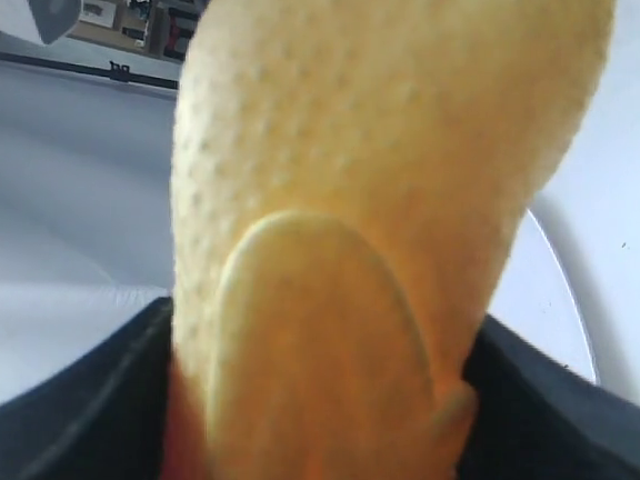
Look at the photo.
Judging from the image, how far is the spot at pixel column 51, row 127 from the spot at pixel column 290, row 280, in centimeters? 95.7
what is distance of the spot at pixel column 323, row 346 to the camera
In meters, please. 0.081
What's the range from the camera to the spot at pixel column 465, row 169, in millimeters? 84
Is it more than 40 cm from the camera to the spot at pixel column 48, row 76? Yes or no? Yes.
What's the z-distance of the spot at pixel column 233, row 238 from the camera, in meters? 0.084
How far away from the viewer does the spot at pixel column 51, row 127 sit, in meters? 0.903
